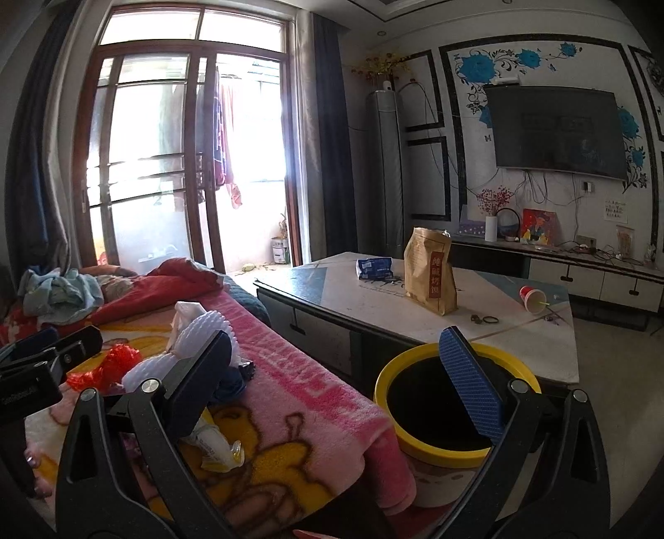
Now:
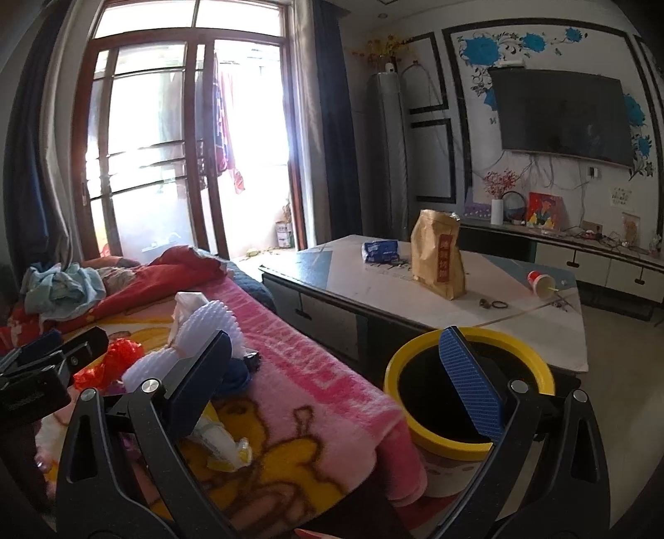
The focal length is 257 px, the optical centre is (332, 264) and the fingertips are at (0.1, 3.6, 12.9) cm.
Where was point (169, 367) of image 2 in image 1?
[168, 368]
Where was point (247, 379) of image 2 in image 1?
[242, 387]
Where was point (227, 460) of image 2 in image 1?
[221, 461]
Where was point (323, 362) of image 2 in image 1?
[314, 372]
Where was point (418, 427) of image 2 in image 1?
[406, 436]
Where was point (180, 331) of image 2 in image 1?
[179, 338]
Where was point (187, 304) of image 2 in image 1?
[187, 312]
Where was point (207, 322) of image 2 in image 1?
[205, 331]
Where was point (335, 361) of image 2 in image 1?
[326, 371]
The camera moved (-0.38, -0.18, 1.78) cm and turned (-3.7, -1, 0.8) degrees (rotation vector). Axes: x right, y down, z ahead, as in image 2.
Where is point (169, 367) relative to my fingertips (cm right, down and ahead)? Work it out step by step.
Same point in image 1: (168, 368)
Lens distortion: too large to triangulate
Depth by eye: about 18.5 cm
Right of the camera: about -14.8 cm
Down from the camera: about 9.4 cm
Offset = (right, down, depth) - fingertips = (-14.8, 9.4, 18.5) - (0.1, 3.6, 12.9) = (-14.9, 5.8, 5.6) cm
Between the fingers? no
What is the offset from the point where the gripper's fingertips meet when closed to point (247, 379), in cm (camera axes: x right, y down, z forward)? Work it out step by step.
Same point in image 1: (242, 387)
Lens distortion: too large to triangulate
Depth by eye: about 26.4 cm
Right of the camera: about -9.8 cm
Down from the camera: about 13.4 cm
Offset = (right, down, depth) - fingertips = (-9.8, 13.4, 26.4) - (0.1, 3.6, 12.9) = (-9.9, 9.8, 13.5) cm
Between the fingers? no
